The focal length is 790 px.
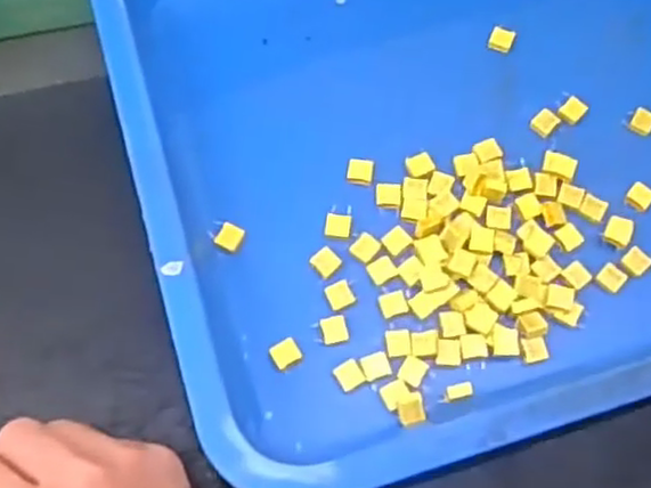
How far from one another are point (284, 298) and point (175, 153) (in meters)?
0.10

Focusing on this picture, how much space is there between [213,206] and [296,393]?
109 millimetres

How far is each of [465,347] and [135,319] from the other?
0.17 metres

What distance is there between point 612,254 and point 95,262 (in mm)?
275

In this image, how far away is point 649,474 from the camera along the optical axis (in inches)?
15.04

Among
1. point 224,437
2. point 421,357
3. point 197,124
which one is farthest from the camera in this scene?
point 197,124

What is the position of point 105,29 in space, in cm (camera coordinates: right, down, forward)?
(-11.9, -11.7, 43.5)

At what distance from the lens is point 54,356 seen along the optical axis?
406 millimetres

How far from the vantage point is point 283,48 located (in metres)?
0.47

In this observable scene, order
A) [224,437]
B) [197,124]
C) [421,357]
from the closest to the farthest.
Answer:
[224,437]
[421,357]
[197,124]

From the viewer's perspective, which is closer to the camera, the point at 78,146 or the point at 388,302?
the point at 388,302

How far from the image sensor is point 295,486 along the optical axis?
34.3 centimetres

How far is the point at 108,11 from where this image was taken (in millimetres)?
440

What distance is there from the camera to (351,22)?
480 mm

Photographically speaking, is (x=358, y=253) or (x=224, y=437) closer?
(x=224, y=437)

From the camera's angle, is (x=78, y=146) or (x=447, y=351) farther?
(x=78, y=146)

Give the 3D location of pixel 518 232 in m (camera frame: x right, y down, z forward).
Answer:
(0.103, -0.006, 0.416)

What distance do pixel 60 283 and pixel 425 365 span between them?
0.20 metres

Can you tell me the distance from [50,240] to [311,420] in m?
0.17

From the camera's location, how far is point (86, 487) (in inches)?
12.34

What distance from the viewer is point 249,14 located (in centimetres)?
47.3

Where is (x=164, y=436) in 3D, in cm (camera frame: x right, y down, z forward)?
(-7.7, 9.2, 38.4)

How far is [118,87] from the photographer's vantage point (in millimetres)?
420
